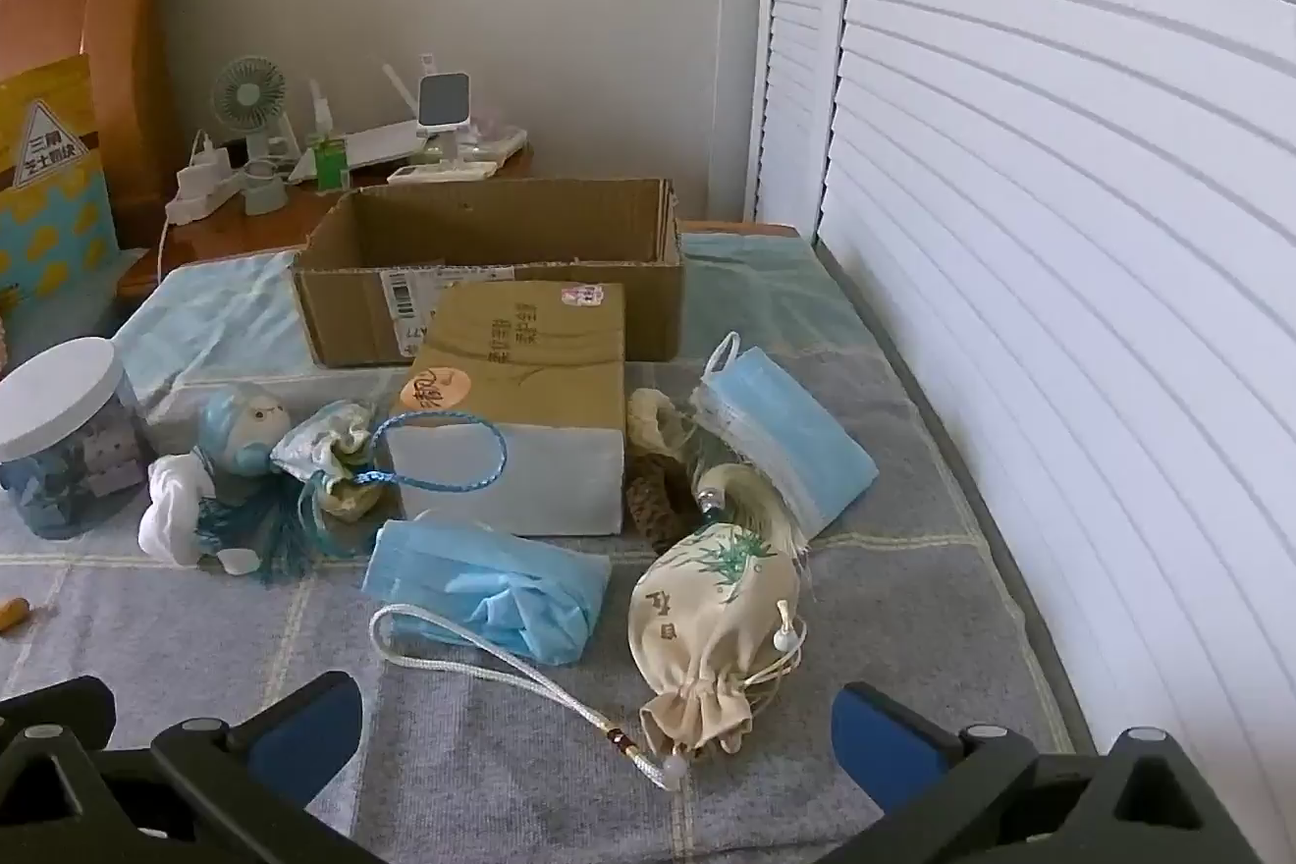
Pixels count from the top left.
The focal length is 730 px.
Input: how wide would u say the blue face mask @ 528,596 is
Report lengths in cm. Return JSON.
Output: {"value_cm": 3.8}
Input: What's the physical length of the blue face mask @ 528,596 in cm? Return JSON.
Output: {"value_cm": 8.6}
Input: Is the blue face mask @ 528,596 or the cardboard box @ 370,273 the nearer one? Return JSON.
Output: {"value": "blue face mask"}
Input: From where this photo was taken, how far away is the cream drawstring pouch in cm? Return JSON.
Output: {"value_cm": 22.8}
